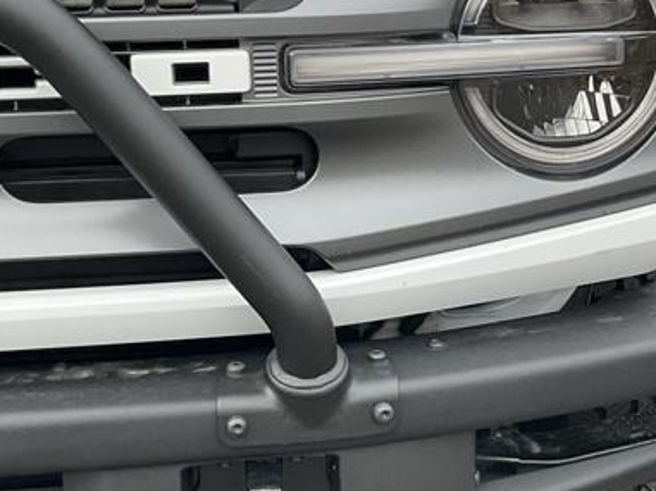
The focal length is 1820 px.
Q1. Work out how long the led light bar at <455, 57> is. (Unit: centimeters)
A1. Approximately 32.4 cm

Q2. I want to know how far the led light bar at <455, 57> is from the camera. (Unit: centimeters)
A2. Approximately 160.3 cm

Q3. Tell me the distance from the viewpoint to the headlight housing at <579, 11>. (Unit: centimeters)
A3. Approximately 164.1 cm

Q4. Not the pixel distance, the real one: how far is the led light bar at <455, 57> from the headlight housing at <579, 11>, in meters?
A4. Approximately 0.127 m

